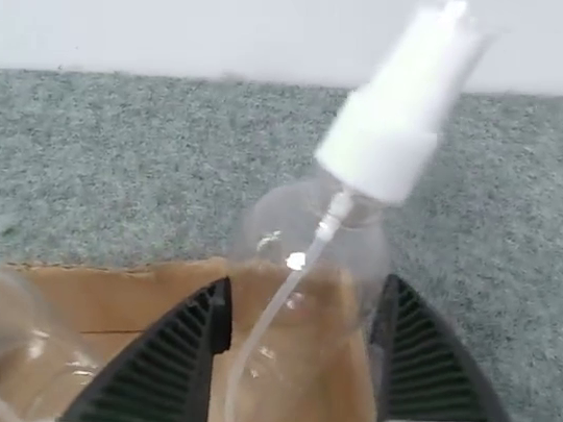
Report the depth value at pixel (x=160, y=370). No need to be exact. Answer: 98 millimeters
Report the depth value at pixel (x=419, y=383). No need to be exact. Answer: 93 millimeters
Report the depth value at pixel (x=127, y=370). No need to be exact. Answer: 96 millimeters
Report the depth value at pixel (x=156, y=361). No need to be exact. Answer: 100 millimeters
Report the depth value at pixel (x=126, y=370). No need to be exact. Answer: 96 millimeters
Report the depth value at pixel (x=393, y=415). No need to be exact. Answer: 85 millimeters
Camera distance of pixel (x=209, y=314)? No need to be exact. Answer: 120 millimeters
